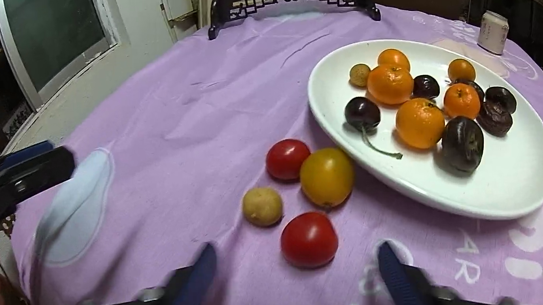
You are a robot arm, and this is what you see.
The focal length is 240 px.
Question: What's the camera's distance to the small tan fruit, in m? Number only.
Answer: 0.146

Question: What is the distance between the yellow tomato near column 326, row 176 and the white plate near column 500, row 195, measured point to point, in m? Number only.
Answer: 0.139

Question: Determine the physical width of the small tan fruit. (Unit: m) Number only.
Answer: 0.026

